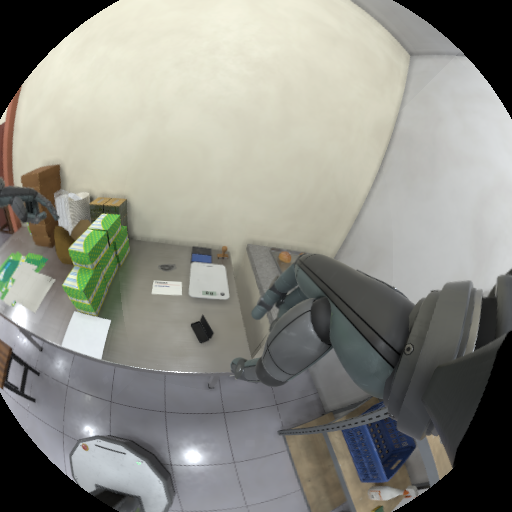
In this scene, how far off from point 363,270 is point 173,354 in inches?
44.33

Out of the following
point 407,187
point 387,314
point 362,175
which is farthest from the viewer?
point 362,175

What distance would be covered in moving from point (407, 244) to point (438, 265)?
0.738ft

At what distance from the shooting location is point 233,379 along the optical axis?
3.544 feet

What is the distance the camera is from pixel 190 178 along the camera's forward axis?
0.723 metres

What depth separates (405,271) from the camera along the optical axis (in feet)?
2.309

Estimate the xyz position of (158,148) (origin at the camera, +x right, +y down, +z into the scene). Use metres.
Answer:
(-0.437, -0.481, 0.594)

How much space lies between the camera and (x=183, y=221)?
2.768 ft

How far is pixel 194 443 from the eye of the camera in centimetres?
58.6

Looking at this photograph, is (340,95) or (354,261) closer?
(340,95)

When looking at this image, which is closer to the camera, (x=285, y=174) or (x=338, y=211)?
(x=285, y=174)

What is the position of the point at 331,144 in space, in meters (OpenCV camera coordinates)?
(0.405, -0.597, 0.744)

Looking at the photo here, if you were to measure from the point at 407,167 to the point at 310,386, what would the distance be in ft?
5.798

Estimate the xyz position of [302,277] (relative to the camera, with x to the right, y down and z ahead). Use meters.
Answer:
(0.032, 0.015, 0.117)

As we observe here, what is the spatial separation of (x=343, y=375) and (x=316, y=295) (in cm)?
133.0

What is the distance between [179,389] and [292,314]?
131.5 cm

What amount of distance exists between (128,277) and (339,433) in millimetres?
1223

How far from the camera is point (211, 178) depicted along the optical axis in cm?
74.9

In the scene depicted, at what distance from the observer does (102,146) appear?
48.1 cm

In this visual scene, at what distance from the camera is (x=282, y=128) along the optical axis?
663mm

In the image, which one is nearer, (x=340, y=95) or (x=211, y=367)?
(x=211, y=367)

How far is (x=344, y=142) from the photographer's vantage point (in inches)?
29.24

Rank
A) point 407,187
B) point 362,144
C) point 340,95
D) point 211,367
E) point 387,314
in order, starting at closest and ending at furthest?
point 387,314
point 211,367
point 340,95
point 407,187
point 362,144
